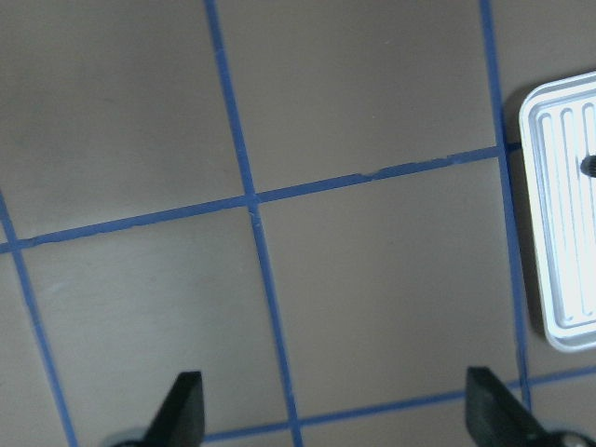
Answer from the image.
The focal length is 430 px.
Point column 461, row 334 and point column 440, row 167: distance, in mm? 172 mm
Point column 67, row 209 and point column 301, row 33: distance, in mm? 277 mm
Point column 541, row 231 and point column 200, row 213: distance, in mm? 328 mm
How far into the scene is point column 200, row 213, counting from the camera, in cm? 41.8 cm
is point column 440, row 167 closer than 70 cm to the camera yes
